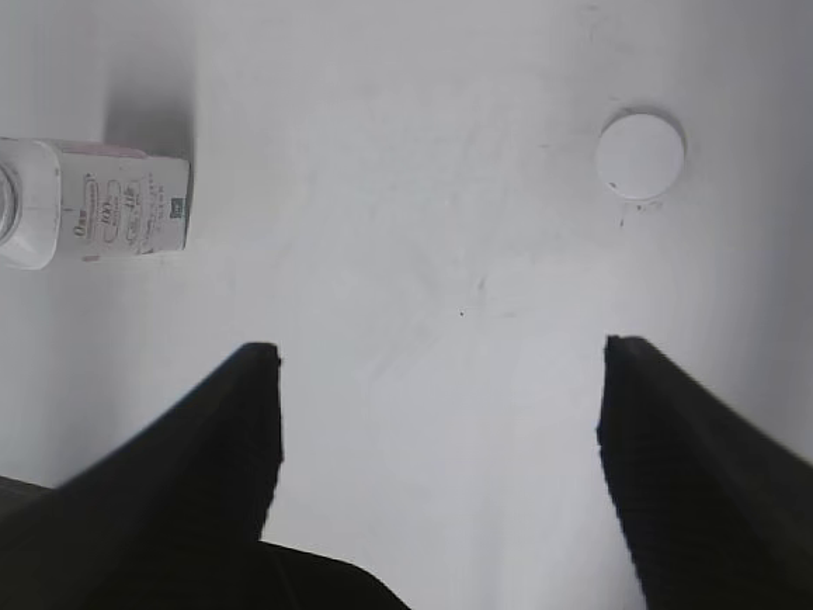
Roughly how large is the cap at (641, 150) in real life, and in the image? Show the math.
Real size ≈ 4.3 cm
Edges: (609, 190), (671, 115)
Size in pixels = √((671 - 609)² + (190 - 115)²) = 97 px
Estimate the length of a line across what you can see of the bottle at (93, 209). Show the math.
Real size ≈ 5.5 cm
Edges: (93, 144), (93, 259)
Size in pixels = 259 - 144 = 115 px
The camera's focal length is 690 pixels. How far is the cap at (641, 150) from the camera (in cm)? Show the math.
Depth = focal length · real size / size in pixels = 690 · 4.3 / 97 = 30.6 cm
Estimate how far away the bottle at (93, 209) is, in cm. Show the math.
Depth = focal length · real size / size in pixels = 690 · 5.5 / 115 = 33.0 cm
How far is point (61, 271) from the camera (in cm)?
42.7
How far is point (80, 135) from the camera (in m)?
0.412
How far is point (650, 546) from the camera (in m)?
0.099
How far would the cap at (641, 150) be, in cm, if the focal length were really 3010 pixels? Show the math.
Depth = focal length · real size / size in pixels = 3010 · 4.3 / 97 = 133.4 cm
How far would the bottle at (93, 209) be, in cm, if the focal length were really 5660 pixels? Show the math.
Depth = focal length · real size / size in pixels = 5660 · 5.5 / 115 = 270.7 cm
